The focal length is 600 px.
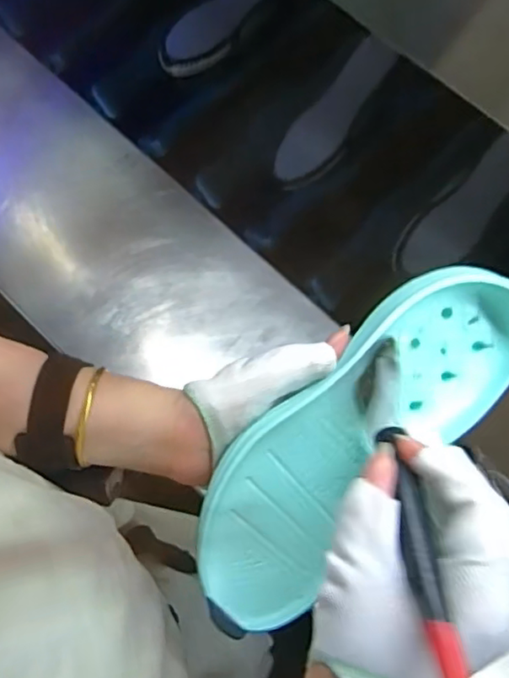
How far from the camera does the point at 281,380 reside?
328 millimetres

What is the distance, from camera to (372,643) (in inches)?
9.24

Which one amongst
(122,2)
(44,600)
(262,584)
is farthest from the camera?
(122,2)

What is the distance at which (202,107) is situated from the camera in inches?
32.01

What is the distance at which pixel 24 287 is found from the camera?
2.182 feet

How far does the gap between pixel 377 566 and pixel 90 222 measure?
560 mm

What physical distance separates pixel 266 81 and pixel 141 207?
0.247 m

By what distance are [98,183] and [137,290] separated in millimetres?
148

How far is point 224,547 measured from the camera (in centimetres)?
31.3

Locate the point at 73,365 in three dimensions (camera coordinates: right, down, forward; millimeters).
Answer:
(-107, 17, 343)

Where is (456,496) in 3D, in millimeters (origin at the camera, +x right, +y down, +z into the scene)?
(81, 67, 255)

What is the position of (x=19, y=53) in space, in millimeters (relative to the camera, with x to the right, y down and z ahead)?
(-295, -347, 768)

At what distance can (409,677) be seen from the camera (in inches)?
8.94

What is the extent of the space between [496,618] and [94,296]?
21.03 inches

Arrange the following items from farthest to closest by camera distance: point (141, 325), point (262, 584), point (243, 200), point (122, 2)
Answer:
point (122, 2) → point (243, 200) → point (141, 325) → point (262, 584)

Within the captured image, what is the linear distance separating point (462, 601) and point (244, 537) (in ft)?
0.393

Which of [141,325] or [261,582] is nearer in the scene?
[261,582]

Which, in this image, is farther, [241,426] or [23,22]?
[23,22]

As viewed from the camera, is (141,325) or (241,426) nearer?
(241,426)

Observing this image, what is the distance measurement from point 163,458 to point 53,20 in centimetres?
75.9

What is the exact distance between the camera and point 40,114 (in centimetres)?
74.7

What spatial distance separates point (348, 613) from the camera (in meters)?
0.242

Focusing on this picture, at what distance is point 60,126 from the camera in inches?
29.29
